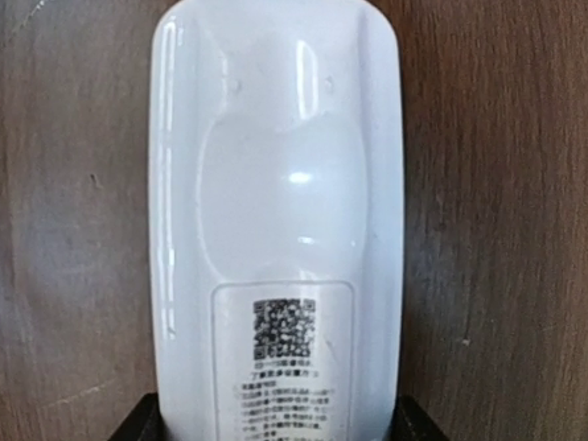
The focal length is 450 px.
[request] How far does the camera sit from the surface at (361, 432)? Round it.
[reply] 8cm
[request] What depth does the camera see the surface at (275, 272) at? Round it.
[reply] 8cm
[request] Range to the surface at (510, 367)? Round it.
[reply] 11cm
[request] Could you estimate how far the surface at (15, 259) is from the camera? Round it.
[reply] 9cm
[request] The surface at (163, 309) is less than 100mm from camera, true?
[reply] yes
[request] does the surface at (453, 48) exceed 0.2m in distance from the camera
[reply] no
